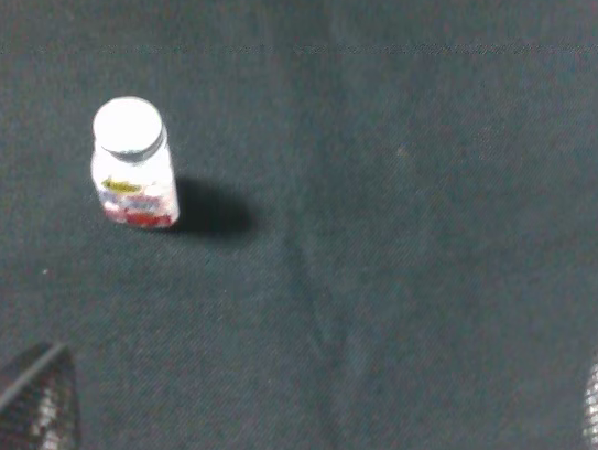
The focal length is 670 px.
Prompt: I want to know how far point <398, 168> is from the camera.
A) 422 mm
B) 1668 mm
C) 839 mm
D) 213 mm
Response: A)

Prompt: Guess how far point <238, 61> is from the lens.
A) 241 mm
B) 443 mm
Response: B)

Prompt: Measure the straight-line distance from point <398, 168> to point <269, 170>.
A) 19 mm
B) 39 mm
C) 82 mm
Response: C)

